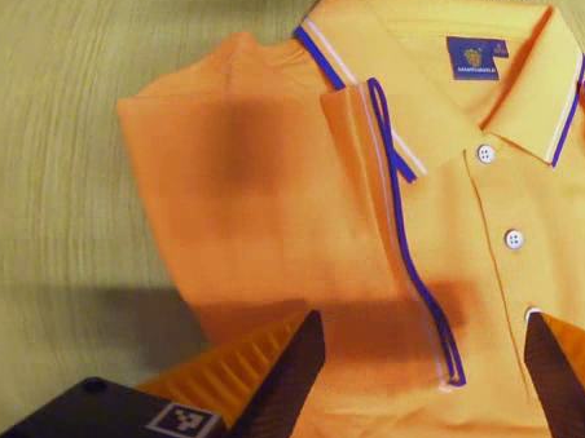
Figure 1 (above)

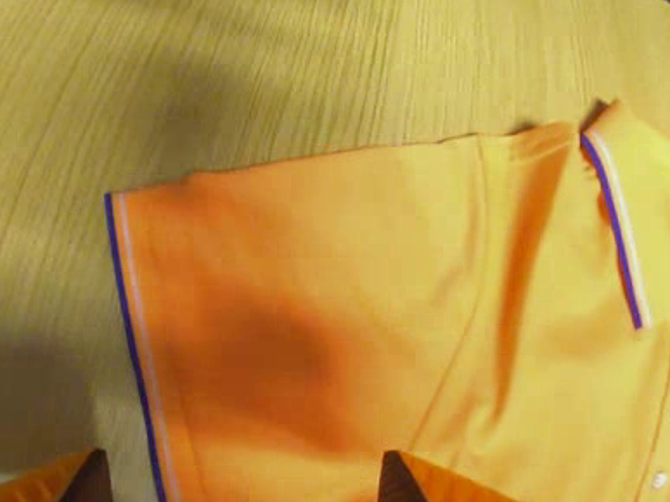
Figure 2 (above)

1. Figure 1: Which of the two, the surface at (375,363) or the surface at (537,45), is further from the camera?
the surface at (537,45)
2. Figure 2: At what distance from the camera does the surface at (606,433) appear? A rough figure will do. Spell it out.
twenty-one centimetres
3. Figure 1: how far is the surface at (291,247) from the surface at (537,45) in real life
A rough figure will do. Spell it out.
eighteen centimetres
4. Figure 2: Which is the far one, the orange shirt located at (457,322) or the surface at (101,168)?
the orange shirt located at (457,322)
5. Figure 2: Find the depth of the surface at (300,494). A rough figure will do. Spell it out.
seventeen centimetres
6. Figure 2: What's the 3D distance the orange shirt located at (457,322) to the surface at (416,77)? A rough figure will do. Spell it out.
twelve centimetres
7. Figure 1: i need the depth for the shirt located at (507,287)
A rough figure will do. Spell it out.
seventeen centimetres
